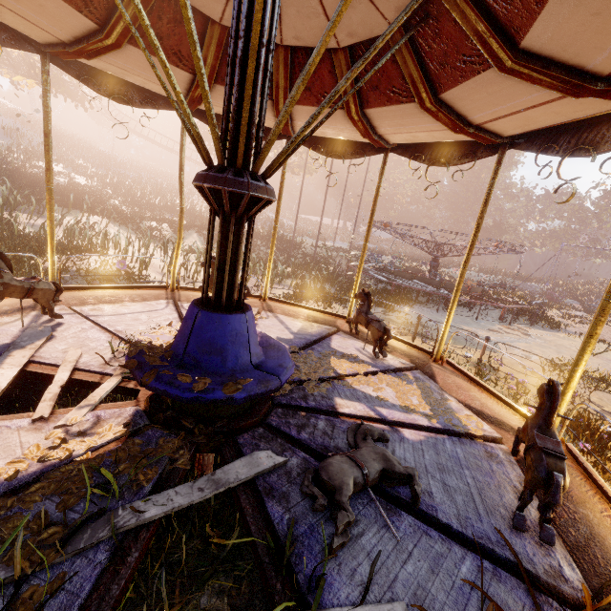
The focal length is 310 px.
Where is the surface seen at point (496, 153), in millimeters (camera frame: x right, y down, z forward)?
(2839, -2259, 4531)

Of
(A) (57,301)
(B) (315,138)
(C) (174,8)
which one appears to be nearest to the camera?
(C) (174,8)

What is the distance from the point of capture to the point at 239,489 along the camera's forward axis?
2.28 metres

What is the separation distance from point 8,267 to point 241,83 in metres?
3.49

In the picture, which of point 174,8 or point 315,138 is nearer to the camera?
point 174,8

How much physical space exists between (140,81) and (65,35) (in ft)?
3.71

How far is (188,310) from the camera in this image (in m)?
2.89

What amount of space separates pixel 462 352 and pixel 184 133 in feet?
32.8

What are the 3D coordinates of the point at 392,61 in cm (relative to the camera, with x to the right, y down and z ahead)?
(95, -267, 334)

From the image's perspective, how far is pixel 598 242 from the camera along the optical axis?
54438 mm

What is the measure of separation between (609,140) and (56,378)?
6226 mm

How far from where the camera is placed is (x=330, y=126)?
4824 mm

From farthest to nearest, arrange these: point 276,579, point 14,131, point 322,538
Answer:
point 14,131
point 322,538
point 276,579

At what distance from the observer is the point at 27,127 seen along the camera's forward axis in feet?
125

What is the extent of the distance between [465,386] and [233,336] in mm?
3536

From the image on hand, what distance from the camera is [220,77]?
4.09m

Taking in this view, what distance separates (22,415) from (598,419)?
996 cm

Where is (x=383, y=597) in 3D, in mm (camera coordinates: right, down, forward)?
(445, 1670, 1749)

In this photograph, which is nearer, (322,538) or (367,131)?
(322,538)

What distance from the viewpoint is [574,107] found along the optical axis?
2973 mm

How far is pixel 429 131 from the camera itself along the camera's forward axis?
13.9ft

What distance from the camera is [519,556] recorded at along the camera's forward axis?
2104 millimetres

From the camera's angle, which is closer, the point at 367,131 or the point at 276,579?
the point at 276,579
